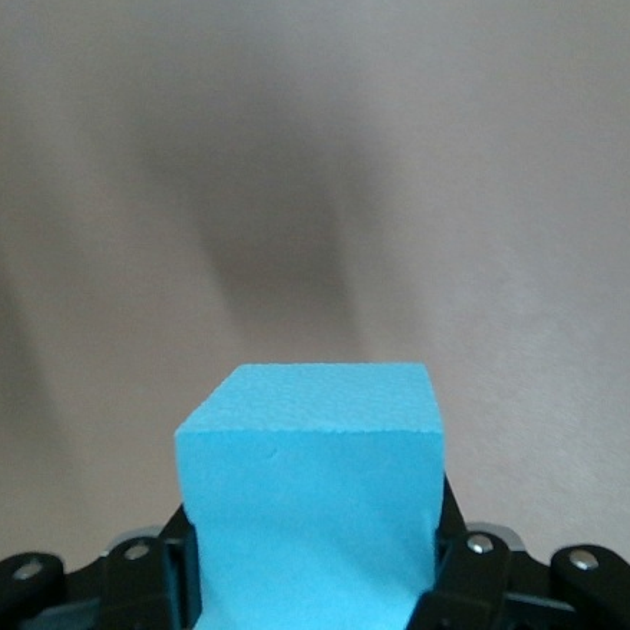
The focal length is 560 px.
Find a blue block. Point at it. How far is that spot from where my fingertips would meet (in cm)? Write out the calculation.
Where the fingertips would meet: at (325, 489), depth ≈ 16.4 cm
Blue block: at (312, 464), depth ≈ 11.5 cm
Forward = object depth - fingertip depth = 11.5 - 16.4 = -4.9 cm
Right of the fingertips ≈ 0.0 cm
Down from the fingertips ≈ -2.3 cm
Distance = sqrt(forward^2 + right^2 + down^2) = sqrt((-4.9)^2 + 0.0^2 + (-2.3)^2) = 5.4 cm
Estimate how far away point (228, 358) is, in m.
0.315
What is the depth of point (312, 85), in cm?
30.1
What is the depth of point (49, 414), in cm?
32.7
